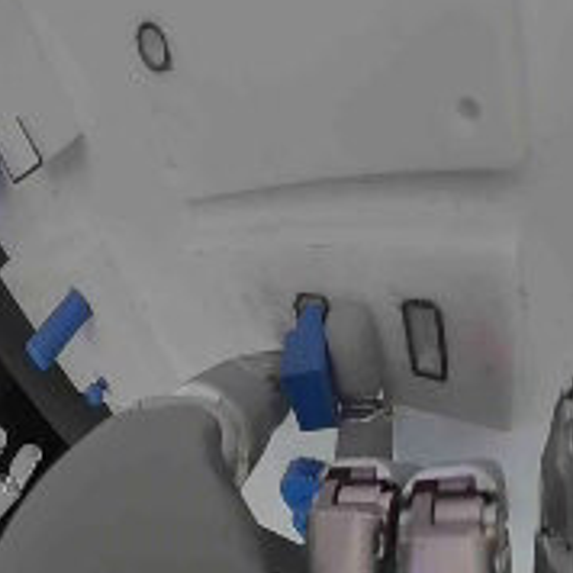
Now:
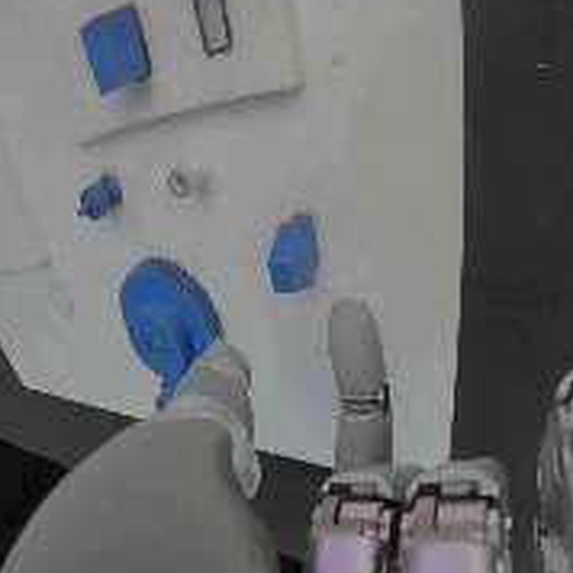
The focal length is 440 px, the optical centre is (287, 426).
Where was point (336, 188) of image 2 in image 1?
[529, 486]
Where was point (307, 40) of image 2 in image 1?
[528, 380]
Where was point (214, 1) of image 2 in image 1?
[432, 334]
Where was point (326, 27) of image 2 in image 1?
[553, 378]
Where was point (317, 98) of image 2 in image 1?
[527, 425]
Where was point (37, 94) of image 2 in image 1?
[186, 300]
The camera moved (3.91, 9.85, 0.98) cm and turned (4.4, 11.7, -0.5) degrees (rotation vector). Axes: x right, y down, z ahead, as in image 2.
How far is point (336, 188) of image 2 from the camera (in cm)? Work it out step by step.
Match in image 1: (529, 486)
Lens distortion: too large to triangulate
Estimated depth ≈ 14.9 cm
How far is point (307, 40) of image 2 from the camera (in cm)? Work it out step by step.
Match in image 1: (528, 380)
Lens distortion: too large to triangulate
Estimated depth ≈ 12.0 cm
